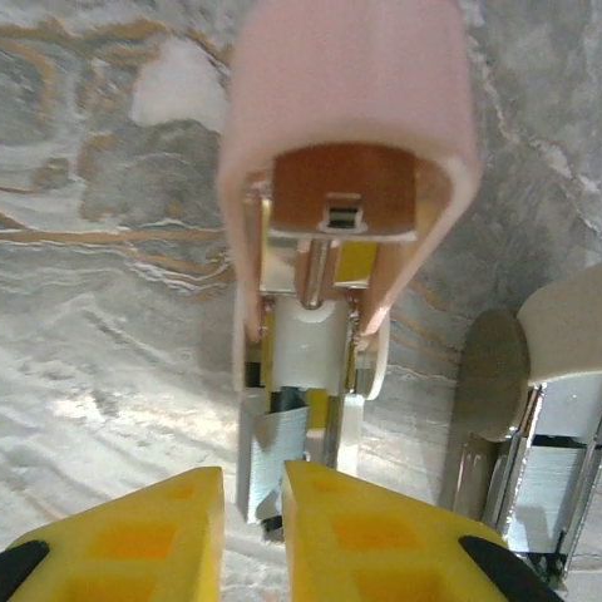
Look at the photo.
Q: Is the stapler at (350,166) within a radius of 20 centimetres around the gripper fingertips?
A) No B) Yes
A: B)
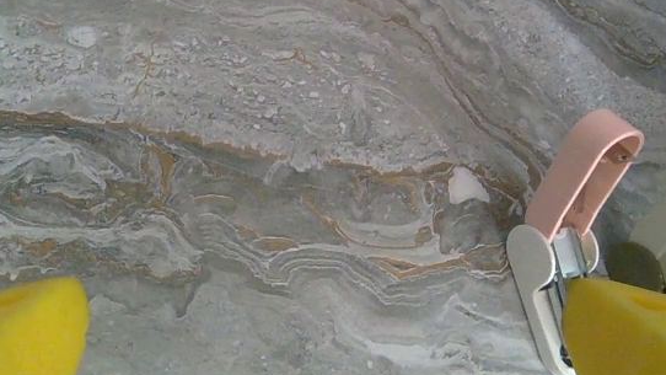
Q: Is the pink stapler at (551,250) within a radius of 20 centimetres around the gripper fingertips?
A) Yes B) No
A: A)
